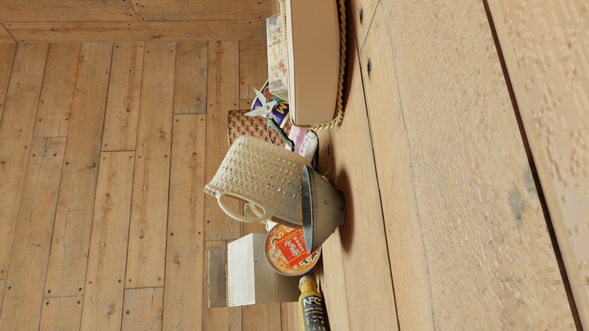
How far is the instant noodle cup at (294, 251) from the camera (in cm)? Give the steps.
Edge pixels: (264, 249), (321, 249)
True size ≈ 12.9 cm
Size in pixels = 321 - 264 = 57 px
Focal length ≈ 420 px
Depth = focal length × true size / size in pixels = 420 × 12.9 / 57 = 95.1 cm
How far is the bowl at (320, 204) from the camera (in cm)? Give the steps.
Edge pixels: (307, 166), (311, 253)
True size ≈ 13.5 cm
Size in pixels = √((311 - 307)² + (253 - 166)²) = 87 px
Depth = focal length × true size / size in pixels = 420 × 13.5 / 87 = 65.2 cm
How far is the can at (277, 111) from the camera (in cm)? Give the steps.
Edge pixels: (254, 98), (288, 119)
True size ≈ 10.0 cm
Size in pixels = √((288 - 254)² + (119 - 98)²) = 40 px
Depth = focal length × true size / size in pixels = 420 × 10.0 / 40 = 105.0 cm
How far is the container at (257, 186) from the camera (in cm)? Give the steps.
Edge pixels: (203, 188), (301, 200)
True size ≈ 18.9 cm
Size in pixels = √((301 - 203)² + (200 - 188)²) = 99 px
Depth = focal length × true size / size in pixels = 420 × 18.9 / 99 = 80.2 cm
